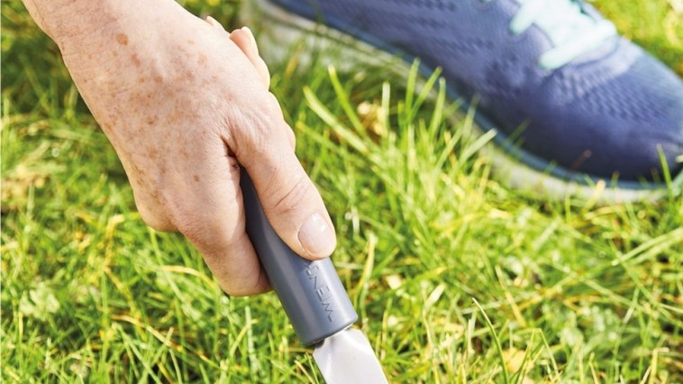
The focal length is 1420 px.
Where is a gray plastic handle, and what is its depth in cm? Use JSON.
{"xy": [297, 277], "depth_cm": 53.4}
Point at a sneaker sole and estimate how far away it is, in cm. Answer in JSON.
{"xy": [356, 54], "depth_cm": 78.5}
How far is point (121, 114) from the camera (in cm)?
51.5
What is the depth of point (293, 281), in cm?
53.5
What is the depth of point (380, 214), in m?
0.71
